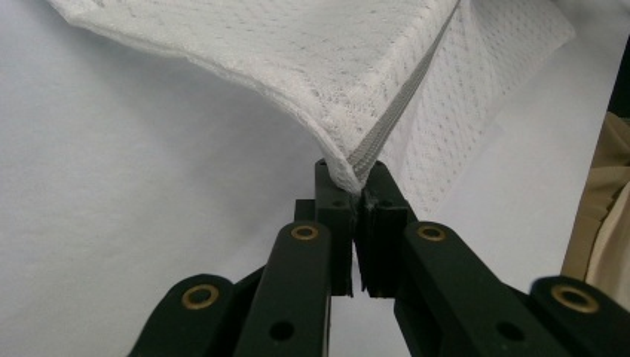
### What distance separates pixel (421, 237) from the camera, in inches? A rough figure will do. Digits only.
3

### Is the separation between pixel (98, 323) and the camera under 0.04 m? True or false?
false

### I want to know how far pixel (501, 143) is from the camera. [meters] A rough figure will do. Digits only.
0.18

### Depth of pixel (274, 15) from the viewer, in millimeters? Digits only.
128

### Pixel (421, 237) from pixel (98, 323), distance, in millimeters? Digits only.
95

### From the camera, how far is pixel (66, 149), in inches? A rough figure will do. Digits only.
4

